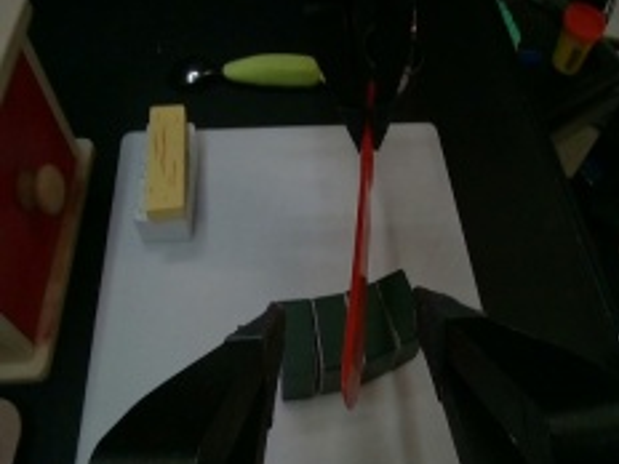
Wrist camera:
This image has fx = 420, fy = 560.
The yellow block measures 32 mm across.
